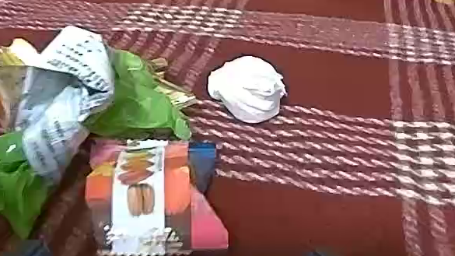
Question: If the snack packet at 155,198 and the white tissue ball were packed into a tray keeping their left-to-right order from the photo, which end would the snack packet at 155,198 go in, left or right?
Answer: Left.

Question: If this photo were rotated 90 degrees clockwise, would the snack packet at 155,198 end up below or above the white tissue ball?
Answer: Above.

